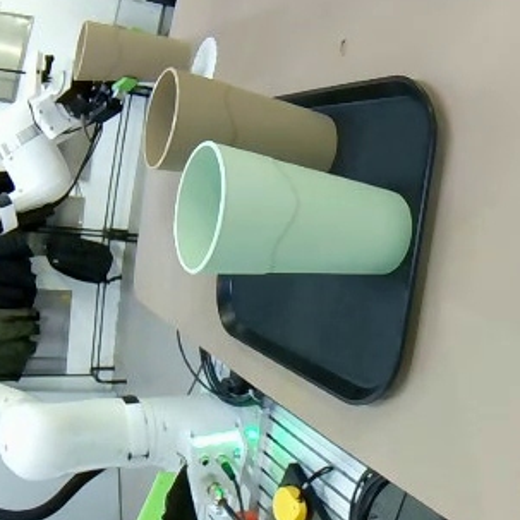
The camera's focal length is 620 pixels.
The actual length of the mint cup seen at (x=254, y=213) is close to 17.2 cm.
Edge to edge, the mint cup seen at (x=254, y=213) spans 7.2 cm.
